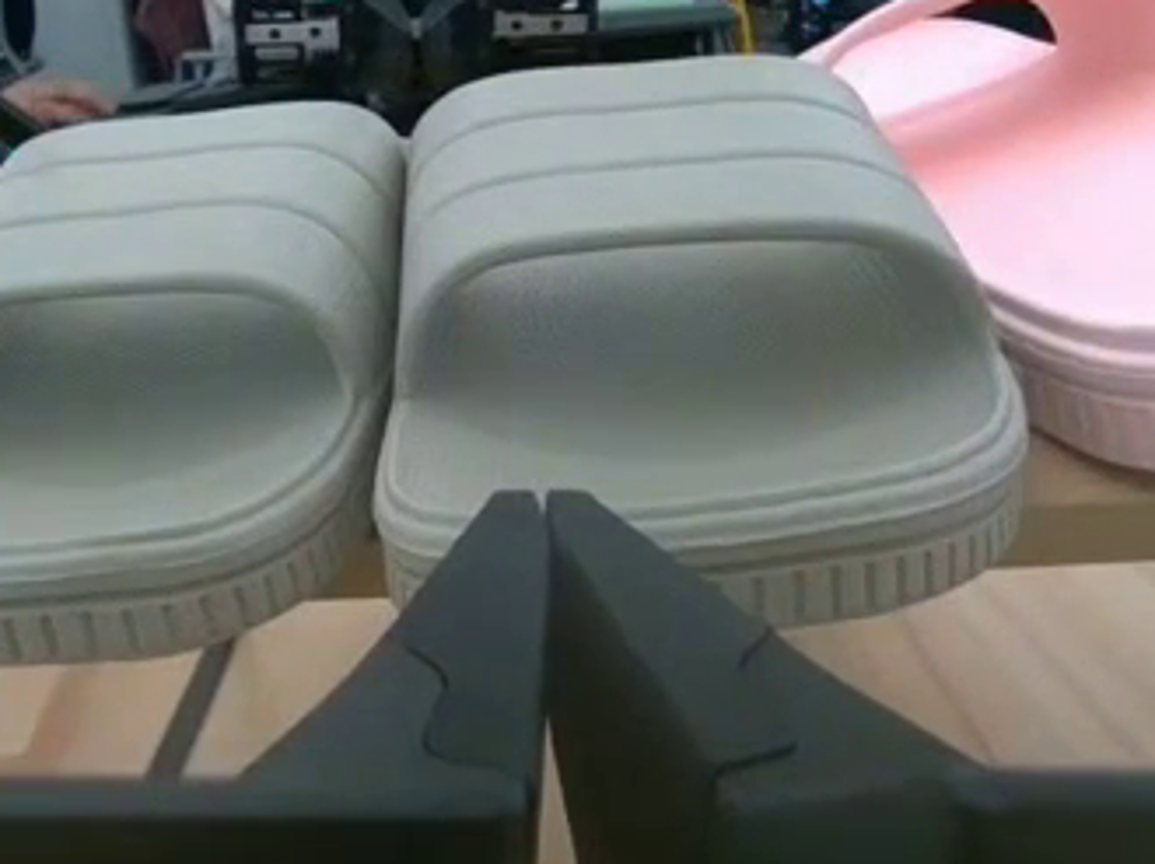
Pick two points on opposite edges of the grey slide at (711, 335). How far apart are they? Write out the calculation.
True size ≈ 9.3 cm
Edges: (399, 313), (1000, 357)
Size in the image = √((1000 - 399)² + (357 - 313)²) = 603 px
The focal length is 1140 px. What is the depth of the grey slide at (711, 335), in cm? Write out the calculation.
Distance = focal length × true size / size in the image = 1140 × 9.3 / 603 = 17.6 cm
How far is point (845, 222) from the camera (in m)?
0.17
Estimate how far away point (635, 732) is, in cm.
7.8
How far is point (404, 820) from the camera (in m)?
0.04
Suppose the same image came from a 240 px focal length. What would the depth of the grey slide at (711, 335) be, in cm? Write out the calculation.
Distance = focal length × true size / size in the image = 240 × 9.3 / 603 = 3.7 cm
